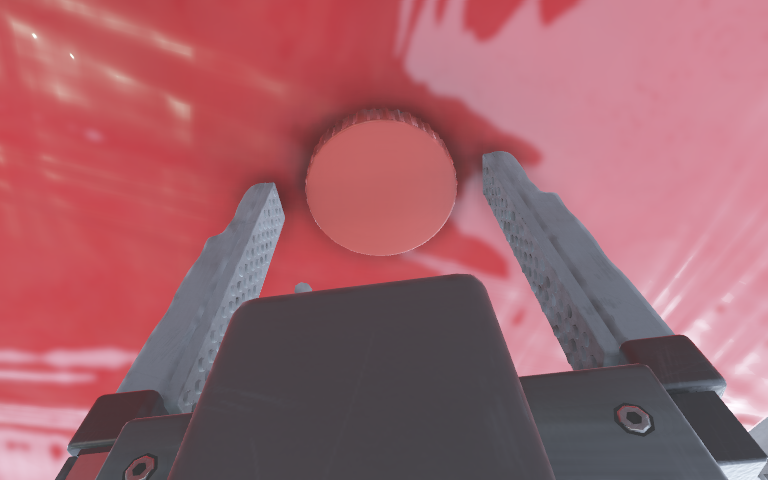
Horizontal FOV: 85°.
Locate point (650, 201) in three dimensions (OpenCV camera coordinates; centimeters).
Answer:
(11.6, -1.7, 18.2)

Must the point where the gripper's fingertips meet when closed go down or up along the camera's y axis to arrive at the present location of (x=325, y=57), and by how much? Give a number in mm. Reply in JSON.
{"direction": "up", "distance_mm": 43}

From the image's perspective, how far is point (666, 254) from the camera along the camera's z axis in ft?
0.649

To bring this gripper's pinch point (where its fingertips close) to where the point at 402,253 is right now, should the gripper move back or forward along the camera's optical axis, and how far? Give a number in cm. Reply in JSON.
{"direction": "forward", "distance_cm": 2.5}

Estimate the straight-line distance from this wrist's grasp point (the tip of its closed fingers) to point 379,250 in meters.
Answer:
0.026

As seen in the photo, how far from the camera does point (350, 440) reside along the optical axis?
34mm

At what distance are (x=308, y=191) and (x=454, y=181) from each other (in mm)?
55

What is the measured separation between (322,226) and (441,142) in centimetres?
5.6

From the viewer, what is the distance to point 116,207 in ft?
0.573

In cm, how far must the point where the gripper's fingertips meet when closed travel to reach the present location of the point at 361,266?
4.5

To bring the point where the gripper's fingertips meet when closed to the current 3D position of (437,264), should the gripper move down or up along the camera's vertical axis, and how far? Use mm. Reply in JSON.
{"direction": "down", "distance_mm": 33}

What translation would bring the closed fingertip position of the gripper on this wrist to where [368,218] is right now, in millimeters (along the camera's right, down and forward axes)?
(-5, 13, -2)

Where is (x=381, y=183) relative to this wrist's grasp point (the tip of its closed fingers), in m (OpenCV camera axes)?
(0.001, 0.000, -0.010)

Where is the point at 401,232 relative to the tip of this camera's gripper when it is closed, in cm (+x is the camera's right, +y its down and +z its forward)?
(0.9, 1.8, 0.2)

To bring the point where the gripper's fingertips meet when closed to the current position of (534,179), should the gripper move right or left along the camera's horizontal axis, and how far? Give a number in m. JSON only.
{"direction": "right", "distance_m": 0.064}

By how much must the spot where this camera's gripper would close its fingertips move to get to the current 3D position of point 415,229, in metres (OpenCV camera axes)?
(0.014, 0.017, 0.001)

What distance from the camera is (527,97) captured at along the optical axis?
0.512 feet

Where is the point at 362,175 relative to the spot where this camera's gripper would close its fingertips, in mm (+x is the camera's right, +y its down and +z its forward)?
(-6, -3, -12)

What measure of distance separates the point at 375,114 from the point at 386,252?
0.056 meters

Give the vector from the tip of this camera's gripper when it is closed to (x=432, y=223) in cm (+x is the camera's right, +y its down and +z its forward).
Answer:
(2.1, 1.5, 0.0)
